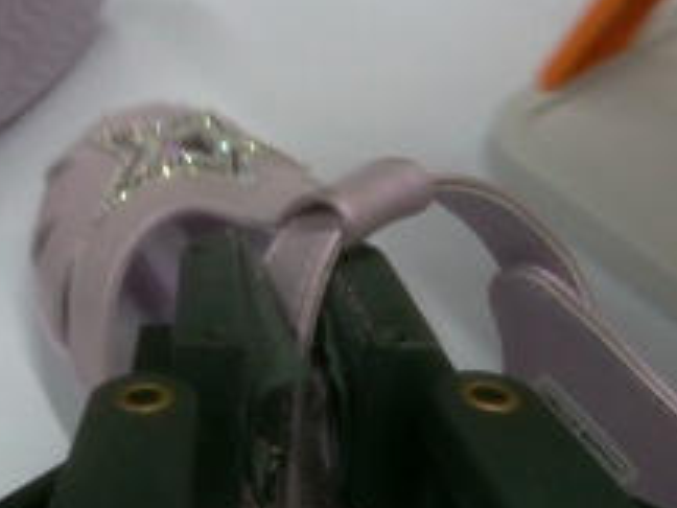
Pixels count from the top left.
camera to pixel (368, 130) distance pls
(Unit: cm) approx. 22.5 centimetres
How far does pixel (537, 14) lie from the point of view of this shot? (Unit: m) approx. 0.273 metres
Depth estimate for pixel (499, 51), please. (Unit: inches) approx. 10.1 inches
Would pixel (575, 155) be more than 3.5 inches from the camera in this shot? yes
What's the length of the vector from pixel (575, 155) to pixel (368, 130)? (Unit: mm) approx. 61 millimetres
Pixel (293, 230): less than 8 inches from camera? yes
